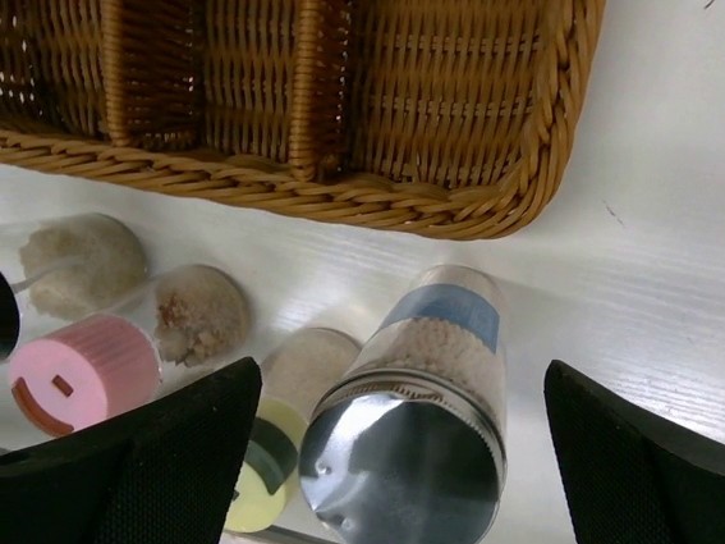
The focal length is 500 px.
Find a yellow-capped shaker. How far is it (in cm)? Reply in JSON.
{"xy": [301, 384], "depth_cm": 23.9}
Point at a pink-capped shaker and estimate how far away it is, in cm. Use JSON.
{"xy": [83, 371], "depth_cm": 19.9}
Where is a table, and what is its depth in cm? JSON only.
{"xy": [665, 256], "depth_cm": 24.9}
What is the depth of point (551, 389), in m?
0.139
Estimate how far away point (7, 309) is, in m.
0.216
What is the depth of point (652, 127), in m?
0.234
